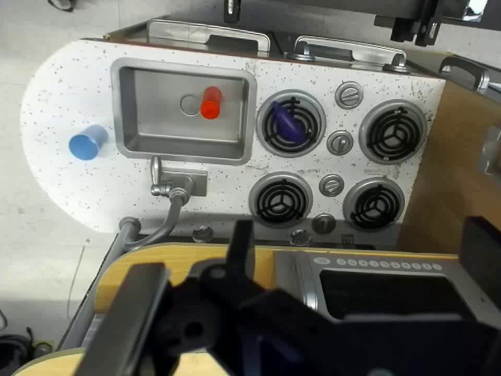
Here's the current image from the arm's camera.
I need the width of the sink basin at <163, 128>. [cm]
17.5
